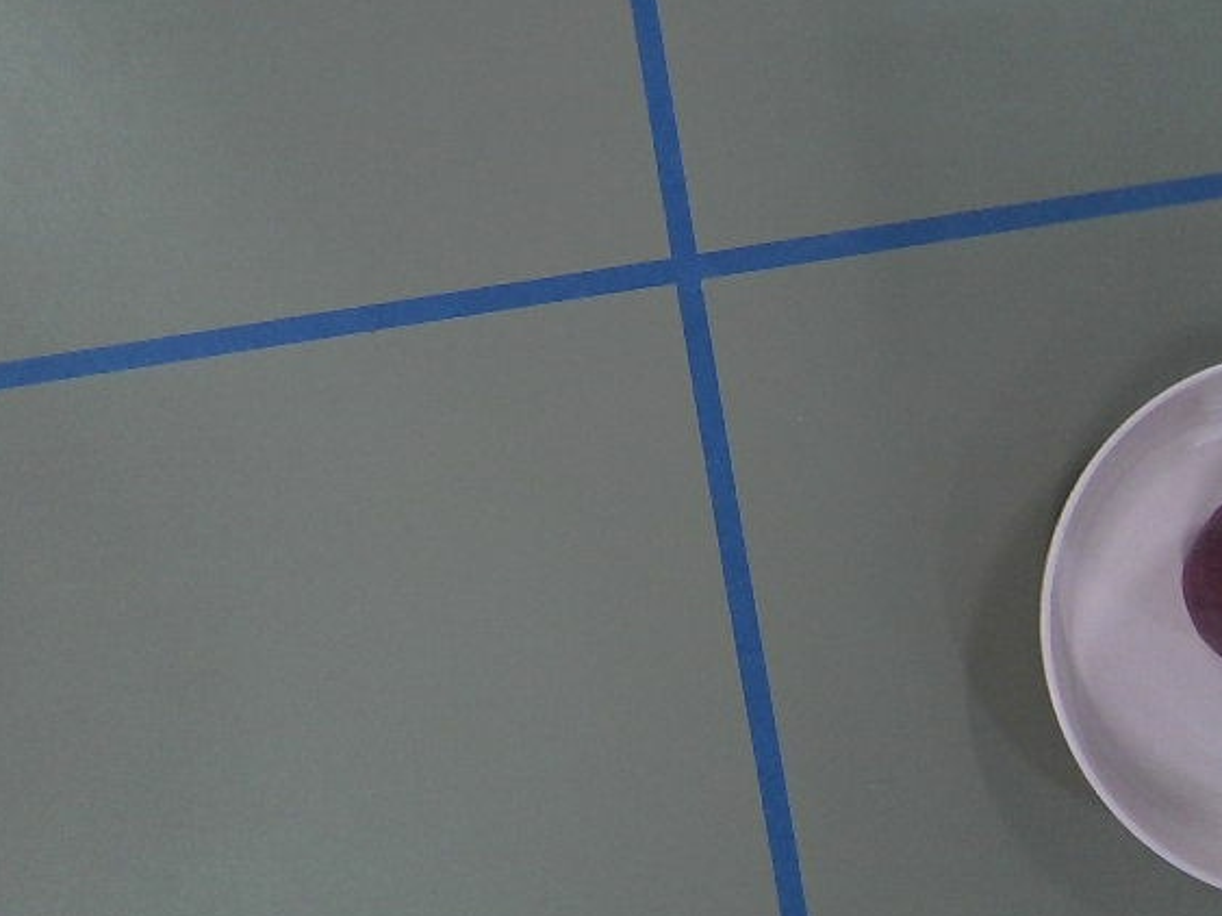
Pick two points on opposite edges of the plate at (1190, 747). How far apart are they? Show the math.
Physical size ≈ 17.1 cm
Edges: (1175, 385), (1175, 864)
Size in pixels = 864 - 385 = 479 px
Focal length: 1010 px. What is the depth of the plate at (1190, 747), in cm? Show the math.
Distance = focal length * physical size / size in pixels = 1010 * 17.1 / 479 = 36.1 cm
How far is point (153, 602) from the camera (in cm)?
38.1
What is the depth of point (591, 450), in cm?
38.6
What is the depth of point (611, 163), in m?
0.391
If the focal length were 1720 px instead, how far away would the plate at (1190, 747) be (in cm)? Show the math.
Distance = focal length * physical size / size in pixels = 1720 * 17.1 / 479 = 61.4 cm
